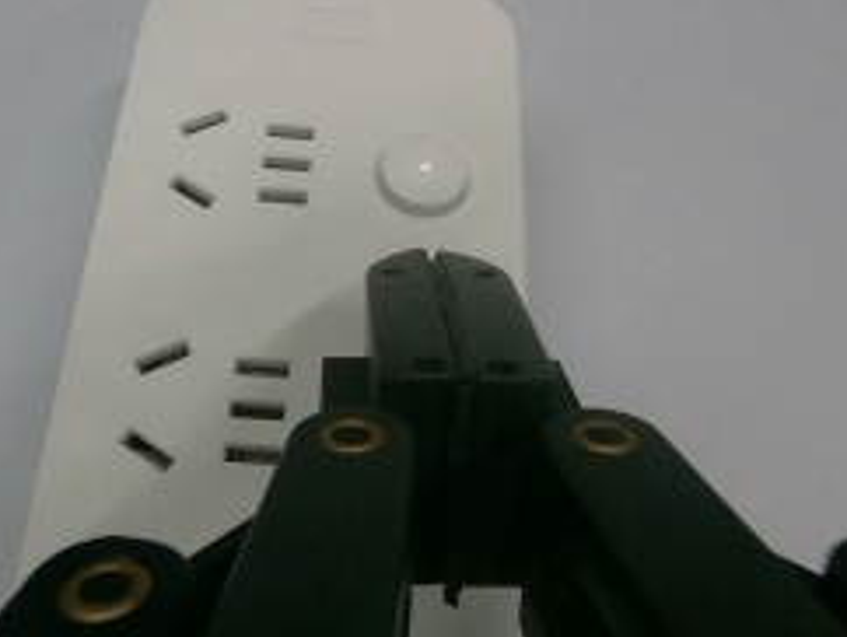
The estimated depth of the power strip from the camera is thirteen centimetres.
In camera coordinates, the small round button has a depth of thirteen centimetres.
